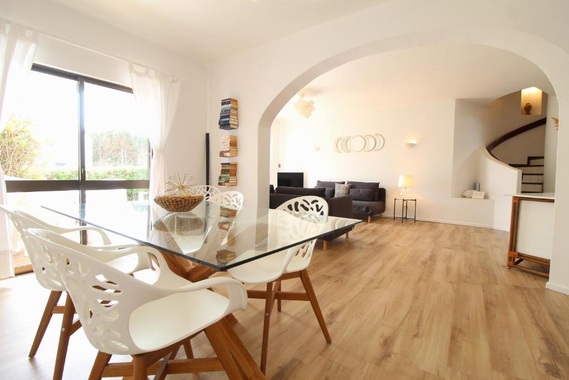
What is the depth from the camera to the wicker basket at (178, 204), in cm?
199.6
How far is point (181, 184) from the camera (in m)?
3.71
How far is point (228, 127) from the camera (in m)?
3.68
